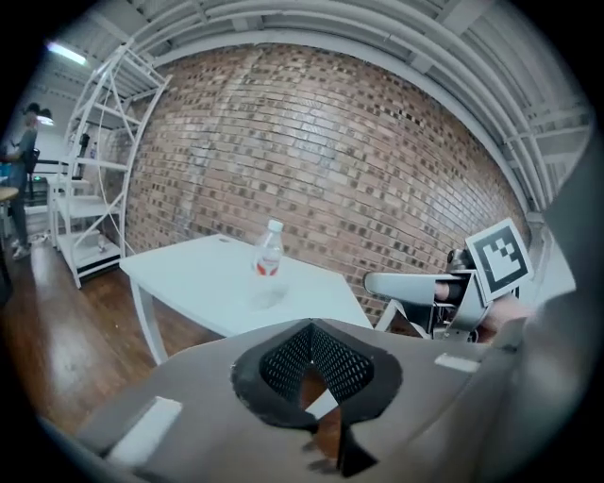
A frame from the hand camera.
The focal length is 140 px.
How far back from the lens is the point at (230, 264)?
(A) 109.0 centimeters (B) 23.8 centimeters (C) 233.4 centimeters (D) 50.9 centimeters

D

depth of the point at (285, 120)
(A) 48.9 centimeters (B) 24.9 centimeters (C) 68.6 centimeters (D) 34.9 centimeters

C

How much more remote from the camera is the point at (424, 207) than the point at (217, 261)?
(A) 19.8 centimeters (B) 27.8 centimeters

B

What is the depth value of the point at (427, 281)?
(A) 3.5 centimeters (B) 6.2 centimeters (C) 11.0 centimeters (D) 2.0 centimeters

C

Find which of the point at (237, 139) and the point at (255, 344) lies farther from the camera.
(A) the point at (255, 344) (B) the point at (237, 139)

B

